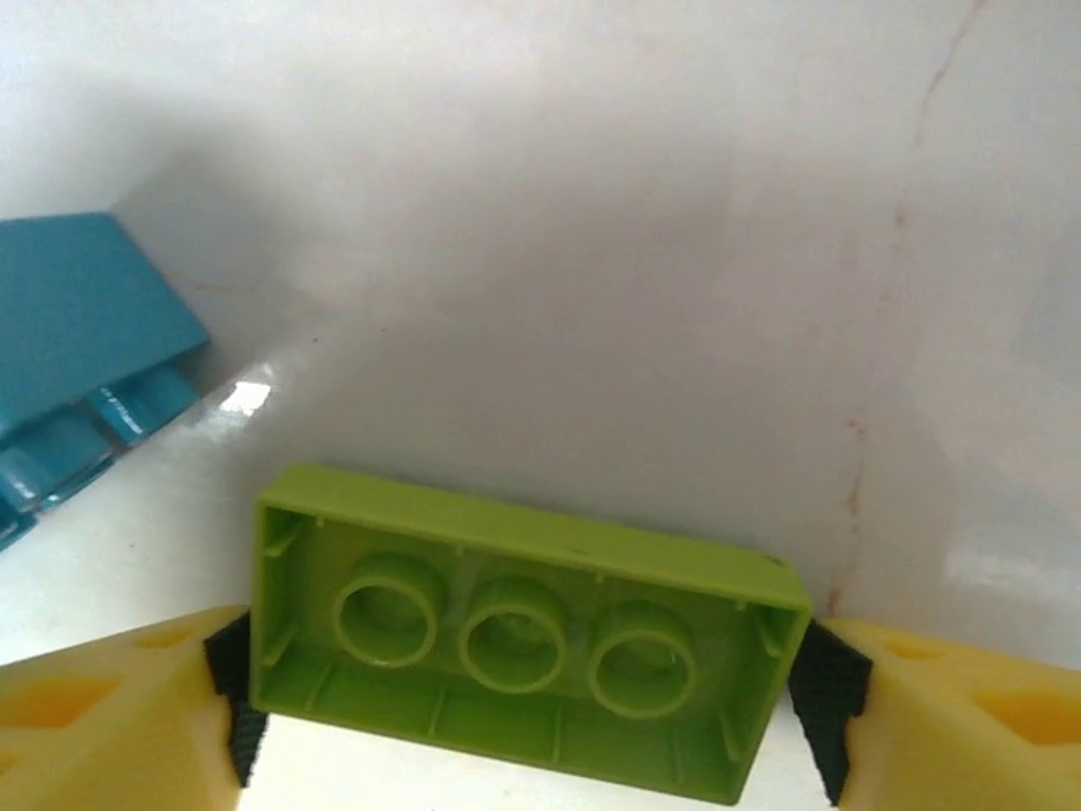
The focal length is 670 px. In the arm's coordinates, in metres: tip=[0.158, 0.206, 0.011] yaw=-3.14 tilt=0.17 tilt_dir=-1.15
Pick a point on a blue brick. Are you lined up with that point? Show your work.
Blue brick: pixel (76, 364)
Going straight down, the gripper lands at: (546, 642)
Error right in the image: about -0.046 m
Error up in the image: about 0.044 m
Image right, in the arm's axes = (cos(yaw), sin(yaw)) = (cos(-3.14), sin(-3.14)) = (-1.000, -0.002)
Image up, in the arm's axes = (-sin(yaw), cos(yaw)) = (0.002, -1.000)
Move = error right * image right + error up * image up = -0.046 * (-1.000, -0.002) + 0.044 * (0.002, -1.000) = (0.046, -0.044) m
New position = tip + move = (0.158, 0.206) + (0.046, -0.044) = (0.204, 0.162) m
Length of the move = sqrt(0.046^2 + (-0.044)^2) = 0.064 m
Lined up (within 0.02 m)? 0.064 >= 0.02, so no
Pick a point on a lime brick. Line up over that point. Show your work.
Lime brick: pixel (524, 653)
Going straight down, the gripper lands at: (546, 642)
Error right in the image: about -0.002 m
Error up in the image: about 0.004 m
Image right, in the arm's axes = (cos(yaw), sin(yaw)) = (cos(-3.14), sin(-3.14)) = (-1.000, -0.002)
Image up, in the arm's axes = (-sin(yaw), cos(yaw)) = (0.002, -1.000)
Move = error right * image right + error up * image up = -0.002 * (-1.000, -0.002) + 0.004 * (0.002, -1.000) = (0.002, -0.004) m
New position = tip + move = (0.158, 0.206) + (0.002, -0.004) = (0.160, 0.202) m
Length of the move = sqrt(0.002^2 + (-0.004)^2) = 0.004 m
Lined up already (within 0.02 m)? 0.004 < 0.02, so yes
